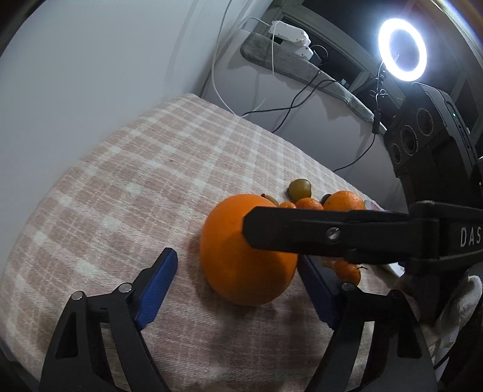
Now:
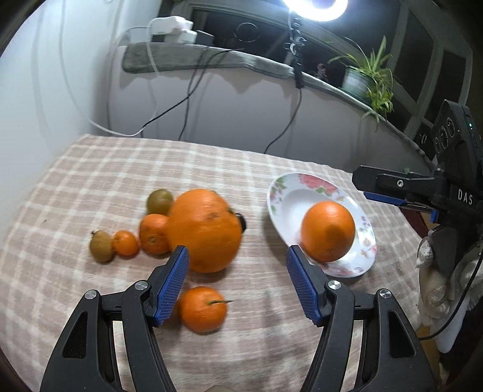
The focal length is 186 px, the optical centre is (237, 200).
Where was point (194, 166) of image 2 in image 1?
[305, 169]
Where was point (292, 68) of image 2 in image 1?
[373, 115]
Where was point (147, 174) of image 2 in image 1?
[275, 160]
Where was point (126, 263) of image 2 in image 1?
hidden
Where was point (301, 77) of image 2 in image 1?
[378, 126]
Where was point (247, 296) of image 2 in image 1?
hidden
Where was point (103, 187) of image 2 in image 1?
[239, 154]
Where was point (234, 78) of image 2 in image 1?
[330, 105]
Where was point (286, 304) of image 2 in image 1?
[368, 287]
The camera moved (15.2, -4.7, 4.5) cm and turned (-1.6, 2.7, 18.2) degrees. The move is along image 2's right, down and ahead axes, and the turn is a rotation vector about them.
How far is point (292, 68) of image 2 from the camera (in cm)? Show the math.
In image 1: (373, 115)
Lens distortion: too large to triangulate
Estimated depth ≈ 36.9 cm
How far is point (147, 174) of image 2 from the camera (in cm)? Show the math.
In image 1: (275, 160)
Lens distortion: too large to triangulate
Estimated depth ≈ 24.4 cm
